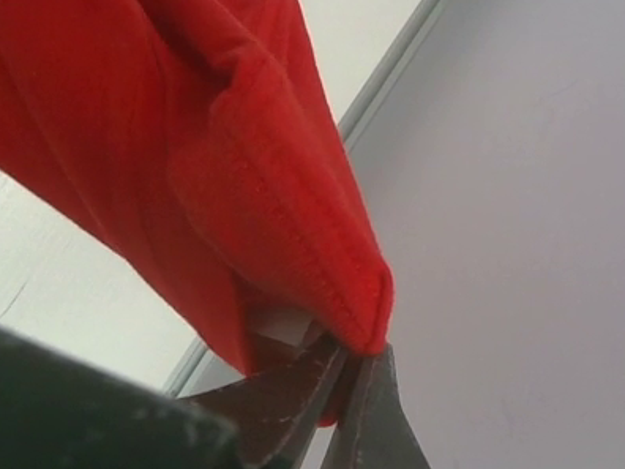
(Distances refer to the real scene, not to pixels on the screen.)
[INFO] dist point (x=19, y=46) to point (x=112, y=122): 3 centimeters
[INFO] dist point (x=60, y=49) to point (x=92, y=123): 2 centimeters
[INFO] lens-to-point (x=92, y=123) distance: 17 centimeters
[INFO] point (x=19, y=46) camera range: 17 centimeters
[INFO] camera depth of point (x=112, y=122): 17 centimeters
[INFO] point (x=60, y=49) depth value: 17 centimeters
